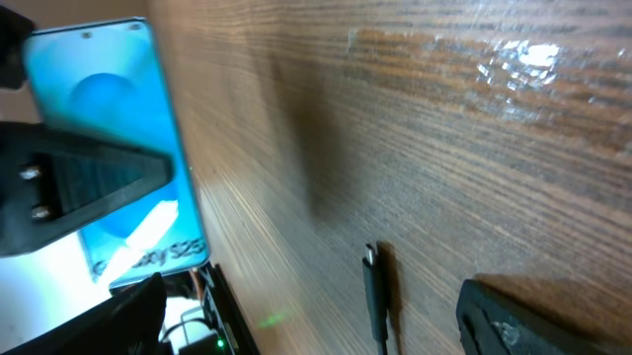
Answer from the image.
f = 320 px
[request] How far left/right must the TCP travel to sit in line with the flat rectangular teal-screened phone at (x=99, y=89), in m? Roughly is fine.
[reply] left: 0.11 meters
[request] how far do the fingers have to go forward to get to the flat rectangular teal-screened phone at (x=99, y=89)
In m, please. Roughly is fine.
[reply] 0.10 meters
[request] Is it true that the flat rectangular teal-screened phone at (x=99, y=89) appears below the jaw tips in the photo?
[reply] no
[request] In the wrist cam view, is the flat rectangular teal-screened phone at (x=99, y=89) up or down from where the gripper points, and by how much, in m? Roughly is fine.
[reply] up: 0.04 meters
